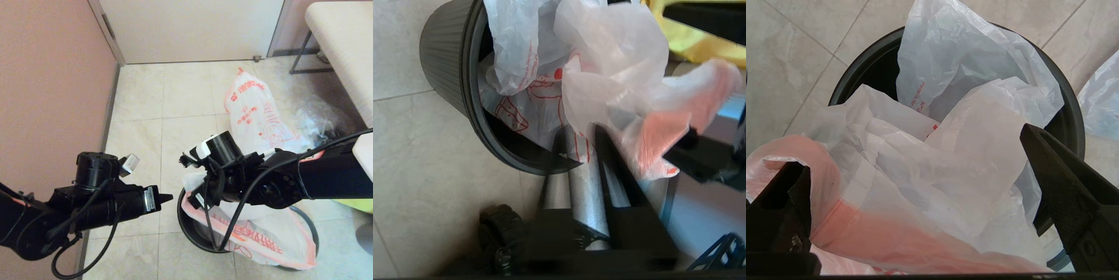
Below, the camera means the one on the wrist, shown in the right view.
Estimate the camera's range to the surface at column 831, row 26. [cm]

about 46.7 centimetres

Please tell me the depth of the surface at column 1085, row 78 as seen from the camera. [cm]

about 45.2 centimetres

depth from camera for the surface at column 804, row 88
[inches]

about 19.6 inches

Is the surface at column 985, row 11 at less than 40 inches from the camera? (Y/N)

Y

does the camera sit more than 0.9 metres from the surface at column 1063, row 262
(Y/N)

N

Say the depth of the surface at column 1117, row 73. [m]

about 0.402 metres

